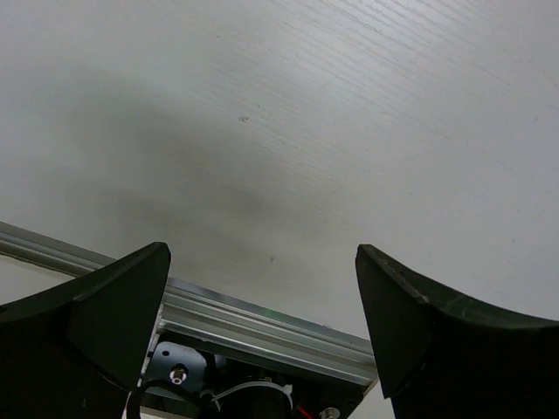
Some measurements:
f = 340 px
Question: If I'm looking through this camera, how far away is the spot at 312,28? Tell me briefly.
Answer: 19.0cm, roughly.

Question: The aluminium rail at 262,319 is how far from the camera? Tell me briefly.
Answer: 28.6cm, roughly.

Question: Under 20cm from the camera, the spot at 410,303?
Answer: yes

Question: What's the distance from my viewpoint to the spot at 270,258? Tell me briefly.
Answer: Roughly 25.7cm.

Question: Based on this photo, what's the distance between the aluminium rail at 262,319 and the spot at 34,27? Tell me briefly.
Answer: Close to 24.6cm.

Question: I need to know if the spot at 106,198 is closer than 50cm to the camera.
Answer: yes

